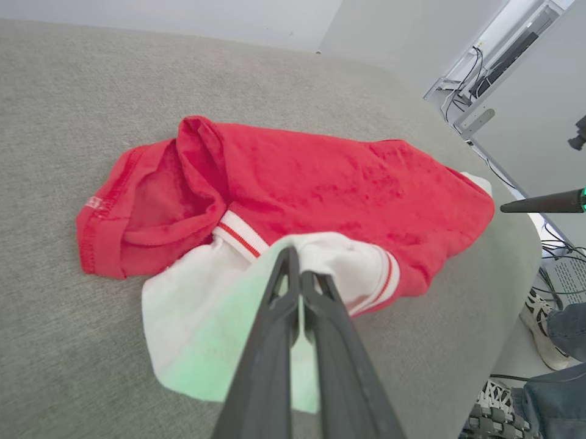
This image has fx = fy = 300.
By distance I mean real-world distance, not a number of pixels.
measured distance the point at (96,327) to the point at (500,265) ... 376 millimetres
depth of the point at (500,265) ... 329 millimetres
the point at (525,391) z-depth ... 588 millimetres
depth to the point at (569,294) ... 1004 millimetres
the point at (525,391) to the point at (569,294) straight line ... 655 millimetres
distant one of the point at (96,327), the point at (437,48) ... the point at (437,48)
